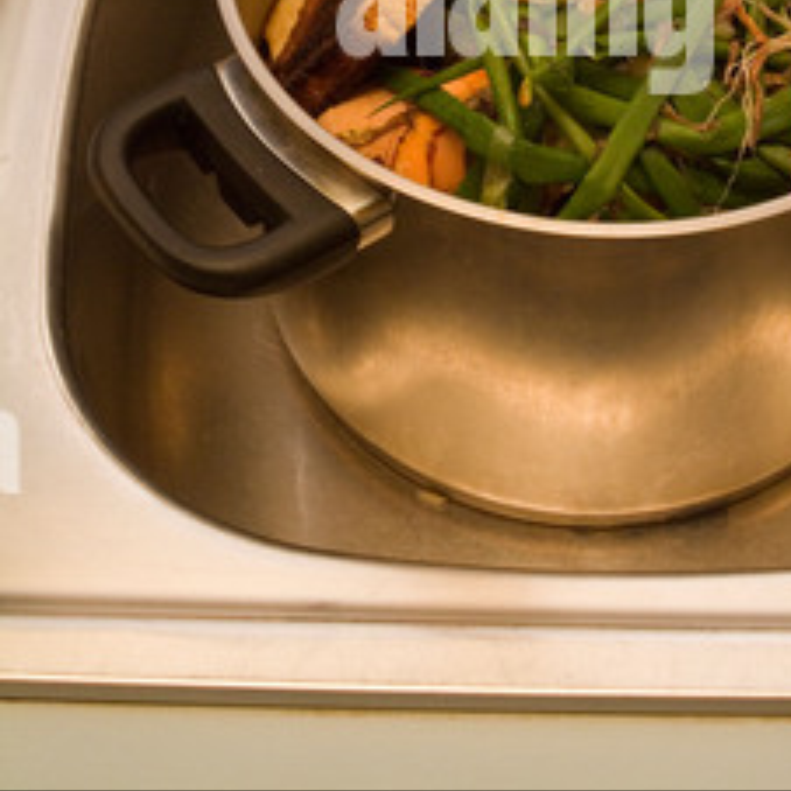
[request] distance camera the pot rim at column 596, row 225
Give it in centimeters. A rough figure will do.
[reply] 71 cm.
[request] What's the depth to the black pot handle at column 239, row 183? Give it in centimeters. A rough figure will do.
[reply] 76 cm.
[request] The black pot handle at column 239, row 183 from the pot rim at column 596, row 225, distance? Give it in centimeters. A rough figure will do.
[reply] 11 cm.
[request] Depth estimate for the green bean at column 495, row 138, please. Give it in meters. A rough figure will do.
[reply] 0.78 m.
